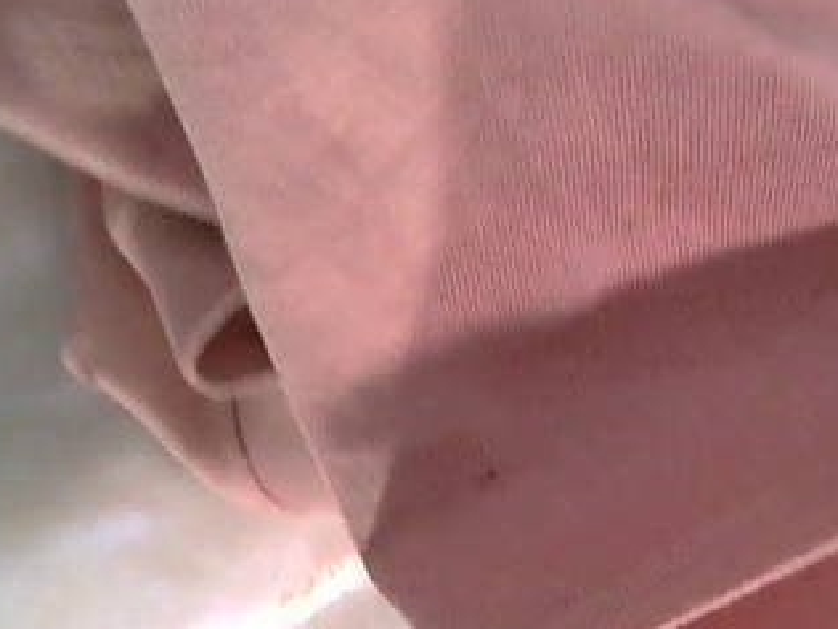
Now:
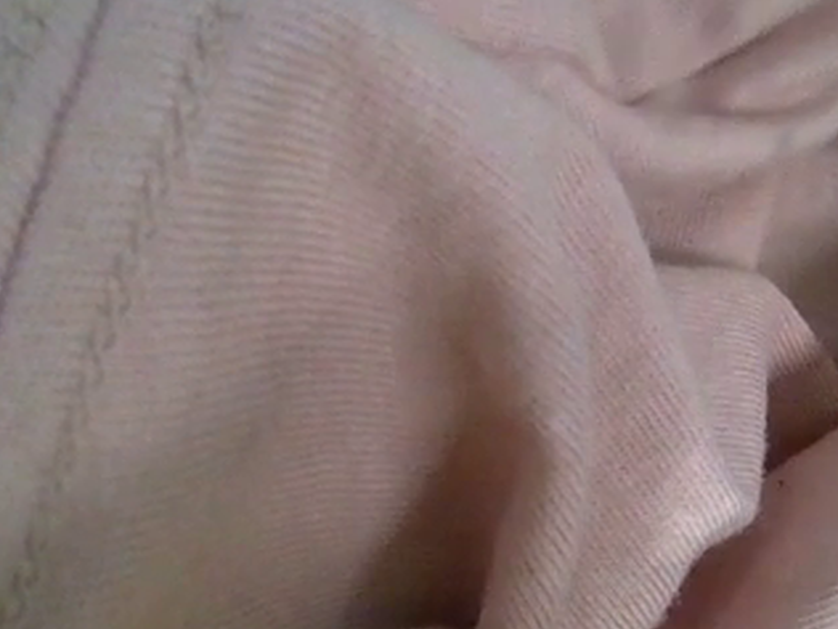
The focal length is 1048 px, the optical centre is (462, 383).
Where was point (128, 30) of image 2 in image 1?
out of view
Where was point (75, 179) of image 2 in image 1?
out of view
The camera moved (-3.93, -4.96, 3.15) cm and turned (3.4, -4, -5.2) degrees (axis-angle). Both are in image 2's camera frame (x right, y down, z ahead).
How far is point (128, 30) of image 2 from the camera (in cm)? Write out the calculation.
In image 1: out of view, so can't triangulate
Depth by eye ≈ 6.2 cm
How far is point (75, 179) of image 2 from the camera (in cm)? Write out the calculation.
In image 1: out of view, so can't triangulate
Depth by eye ≈ 6.1 cm
